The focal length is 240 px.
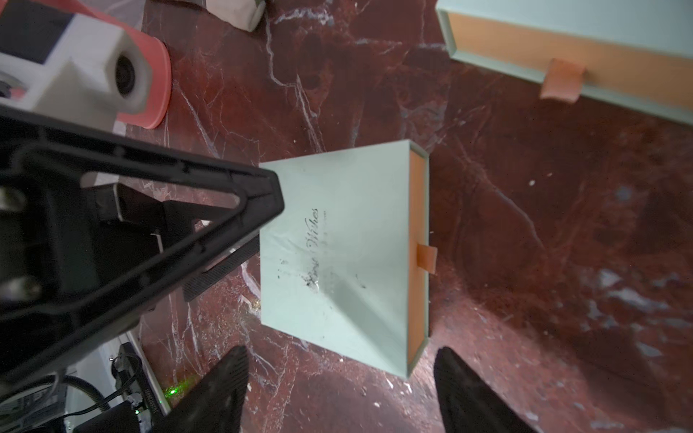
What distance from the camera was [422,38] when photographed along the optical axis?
12.6cm

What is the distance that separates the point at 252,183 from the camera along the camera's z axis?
0.088 meters

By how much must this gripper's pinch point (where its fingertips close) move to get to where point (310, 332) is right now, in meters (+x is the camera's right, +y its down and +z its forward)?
(-0.015, 0.005, 0.032)

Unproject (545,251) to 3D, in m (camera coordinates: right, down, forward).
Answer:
(0.087, 0.013, 0.103)

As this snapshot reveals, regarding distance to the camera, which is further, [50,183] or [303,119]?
[303,119]

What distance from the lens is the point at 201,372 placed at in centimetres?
25.6

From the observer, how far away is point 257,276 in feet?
0.662

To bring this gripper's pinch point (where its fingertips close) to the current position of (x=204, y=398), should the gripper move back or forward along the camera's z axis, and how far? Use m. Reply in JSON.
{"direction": "back", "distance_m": 0.027}

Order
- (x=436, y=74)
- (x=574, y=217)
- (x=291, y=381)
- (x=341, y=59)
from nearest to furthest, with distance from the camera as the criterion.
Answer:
(x=574, y=217), (x=436, y=74), (x=341, y=59), (x=291, y=381)

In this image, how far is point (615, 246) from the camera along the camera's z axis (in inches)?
3.60

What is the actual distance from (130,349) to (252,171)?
0.411 metres

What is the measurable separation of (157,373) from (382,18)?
42.8 centimetres

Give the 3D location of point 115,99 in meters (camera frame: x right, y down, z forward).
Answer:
(-0.115, -0.057, 0.125)

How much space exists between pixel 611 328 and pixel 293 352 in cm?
17.4

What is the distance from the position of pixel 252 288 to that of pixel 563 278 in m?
0.199

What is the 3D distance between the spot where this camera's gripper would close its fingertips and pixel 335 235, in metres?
0.048

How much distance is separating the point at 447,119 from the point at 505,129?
26 millimetres

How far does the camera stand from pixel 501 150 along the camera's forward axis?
11.0cm

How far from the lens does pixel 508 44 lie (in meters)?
0.089

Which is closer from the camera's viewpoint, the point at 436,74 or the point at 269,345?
the point at 436,74

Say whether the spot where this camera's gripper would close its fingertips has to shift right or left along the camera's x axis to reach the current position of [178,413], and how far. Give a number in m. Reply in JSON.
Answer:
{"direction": "left", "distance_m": 0.042}

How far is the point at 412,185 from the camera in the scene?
102 millimetres

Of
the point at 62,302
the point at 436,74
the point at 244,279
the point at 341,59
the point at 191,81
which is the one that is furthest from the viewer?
the point at 191,81

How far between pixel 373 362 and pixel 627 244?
10.6 cm

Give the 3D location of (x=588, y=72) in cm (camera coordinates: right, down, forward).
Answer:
(8.5, -4.6, 8.3)

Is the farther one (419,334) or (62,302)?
(419,334)

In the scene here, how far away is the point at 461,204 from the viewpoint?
0.119m
